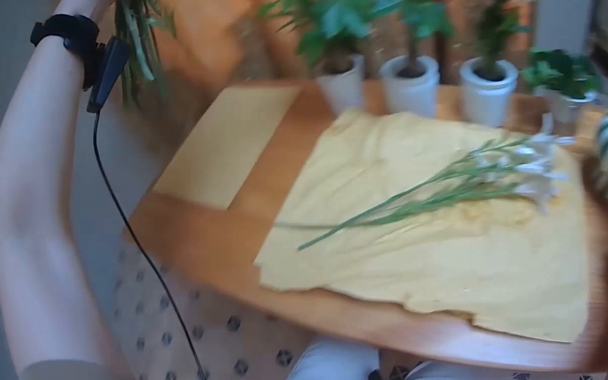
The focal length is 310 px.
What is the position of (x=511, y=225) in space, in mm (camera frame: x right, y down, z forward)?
(317, 61, 405)

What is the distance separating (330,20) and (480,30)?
26.6cm

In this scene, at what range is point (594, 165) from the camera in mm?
398

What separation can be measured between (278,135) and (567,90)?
24.44 inches

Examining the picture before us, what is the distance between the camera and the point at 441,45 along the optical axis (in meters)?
1.083

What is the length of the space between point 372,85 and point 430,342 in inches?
20.73

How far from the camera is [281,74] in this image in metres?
1.135

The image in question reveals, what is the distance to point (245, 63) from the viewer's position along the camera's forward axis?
1064 millimetres

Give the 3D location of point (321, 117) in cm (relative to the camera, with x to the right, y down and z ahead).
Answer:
(4.0, -17.4, 73.6)

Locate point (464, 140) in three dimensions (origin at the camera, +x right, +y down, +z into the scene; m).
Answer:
(0.277, -0.084, 0.487)

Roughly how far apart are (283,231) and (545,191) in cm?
44.6

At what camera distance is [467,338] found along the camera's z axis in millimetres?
330

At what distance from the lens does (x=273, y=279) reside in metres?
0.484

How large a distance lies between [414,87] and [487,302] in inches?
16.41

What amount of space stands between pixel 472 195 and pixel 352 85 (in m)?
0.326

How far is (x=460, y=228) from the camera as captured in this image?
0.430 metres

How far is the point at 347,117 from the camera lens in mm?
609

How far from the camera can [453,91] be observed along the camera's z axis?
1.901ft
